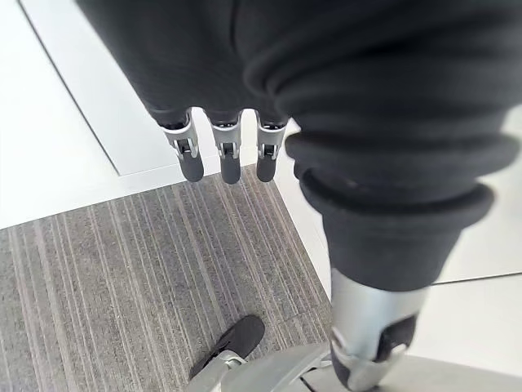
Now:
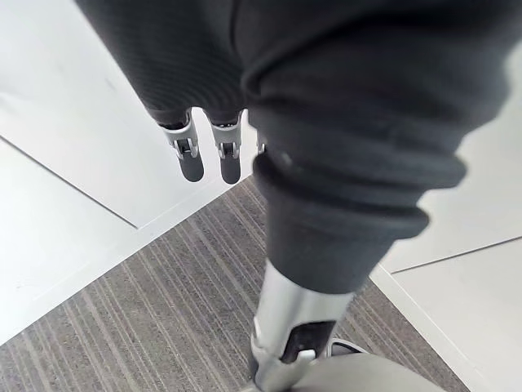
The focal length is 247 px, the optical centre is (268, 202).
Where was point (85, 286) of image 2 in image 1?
[40, 217]
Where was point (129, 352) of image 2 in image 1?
[66, 300]
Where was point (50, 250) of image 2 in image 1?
[27, 164]
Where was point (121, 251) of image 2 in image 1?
[94, 194]
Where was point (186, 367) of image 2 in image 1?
[123, 332]
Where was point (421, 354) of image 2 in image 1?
hidden
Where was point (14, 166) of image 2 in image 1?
[42, 56]
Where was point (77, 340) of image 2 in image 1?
[13, 272]
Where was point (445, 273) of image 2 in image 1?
hidden
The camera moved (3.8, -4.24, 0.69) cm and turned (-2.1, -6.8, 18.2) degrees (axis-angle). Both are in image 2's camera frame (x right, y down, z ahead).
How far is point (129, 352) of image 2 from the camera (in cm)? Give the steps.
In image 1: (66, 300)
Lens distortion: small
Corrected for the turn = (66, 300) rotated by (2.1, 6.8, -18.2) degrees = (148, 331)
Shift in y = 331 - 352 = -21 px
Pixels from centre = 331 - 202 = 129 px
Depth = (focal length * move down - pixels from centre * move ahead) / shift = (247 * (-4.24) - 129 * 0.69) / (-21) = (-1047.28 - 89.01) / (-21) = -1136.29 / (-21) = 54.1 cm
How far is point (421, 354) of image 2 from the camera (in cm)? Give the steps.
In image 1: hidden, so can't triangulate
Depth by eye ≈ 55.5 cm
